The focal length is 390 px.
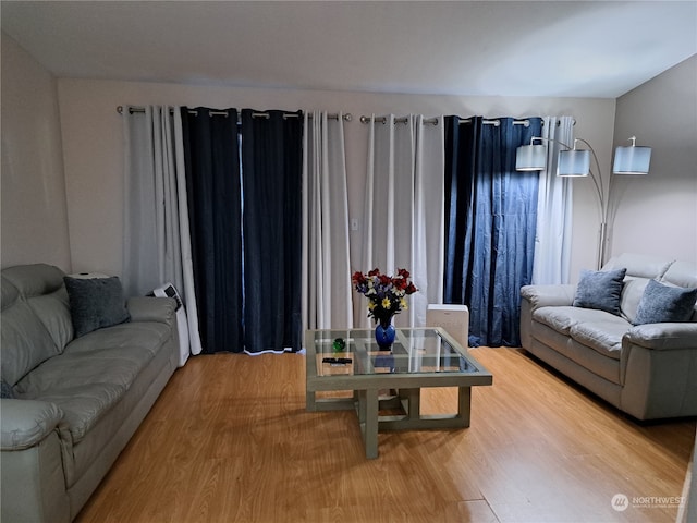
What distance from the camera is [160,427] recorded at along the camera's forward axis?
2434 millimetres

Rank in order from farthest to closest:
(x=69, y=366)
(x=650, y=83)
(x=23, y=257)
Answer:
(x=650, y=83) → (x=23, y=257) → (x=69, y=366)

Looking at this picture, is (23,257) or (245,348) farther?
(245,348)

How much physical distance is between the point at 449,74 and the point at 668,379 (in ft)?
8.93

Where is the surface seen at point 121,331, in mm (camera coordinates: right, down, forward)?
(-1564, 484, 2691)

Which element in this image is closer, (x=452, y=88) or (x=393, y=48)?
(x=393, y=48)

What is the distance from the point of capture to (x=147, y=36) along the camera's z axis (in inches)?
105

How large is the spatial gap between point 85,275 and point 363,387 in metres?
2.49

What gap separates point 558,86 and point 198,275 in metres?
3.74

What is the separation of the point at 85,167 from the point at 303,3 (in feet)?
8.14

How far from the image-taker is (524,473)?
6.74 ft

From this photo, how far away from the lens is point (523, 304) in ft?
12.2

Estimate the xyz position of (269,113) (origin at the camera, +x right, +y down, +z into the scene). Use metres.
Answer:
(-0.71, -1.33, 3.52)

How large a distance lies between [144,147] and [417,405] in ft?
10.2

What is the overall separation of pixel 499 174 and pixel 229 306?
9.46 ft

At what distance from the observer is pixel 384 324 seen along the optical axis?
2.56 m

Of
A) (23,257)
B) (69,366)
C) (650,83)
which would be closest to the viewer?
(69,366)

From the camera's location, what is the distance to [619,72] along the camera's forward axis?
10.9ft

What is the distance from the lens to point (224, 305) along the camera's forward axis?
366 centimetres

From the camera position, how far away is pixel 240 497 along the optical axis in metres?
1.86

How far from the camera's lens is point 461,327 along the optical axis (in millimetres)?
3590

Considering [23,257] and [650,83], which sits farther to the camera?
[650,83]

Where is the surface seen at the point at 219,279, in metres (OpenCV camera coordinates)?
(-1.20, 0.17, 3.63)
